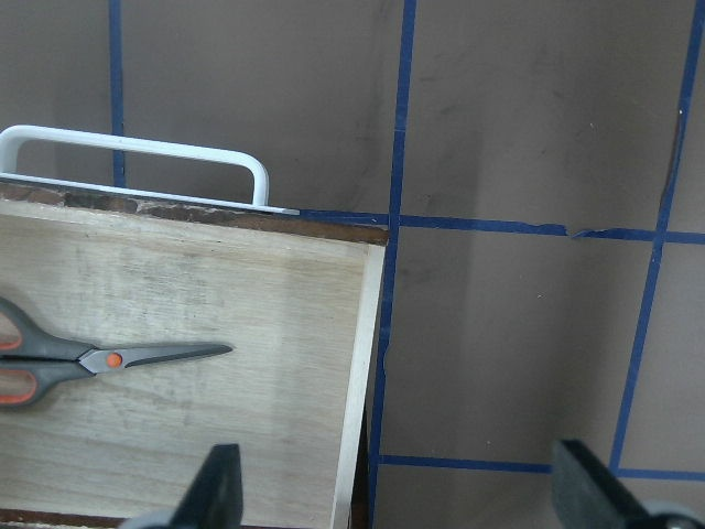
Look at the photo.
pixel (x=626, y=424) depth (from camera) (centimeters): 49.1
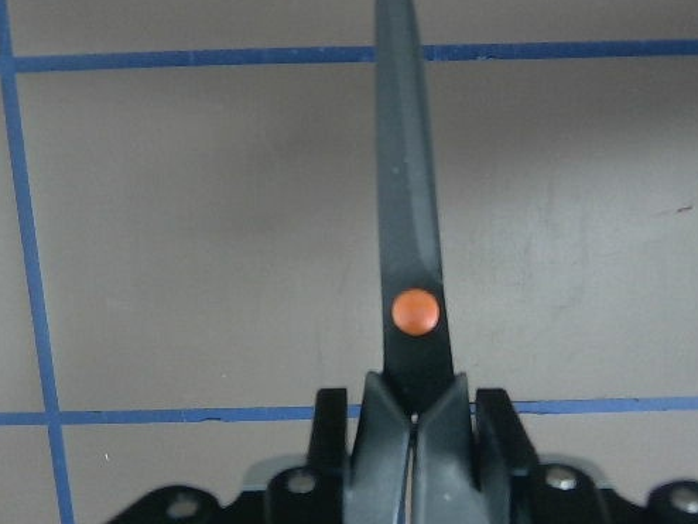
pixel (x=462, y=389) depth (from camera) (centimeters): 14.2
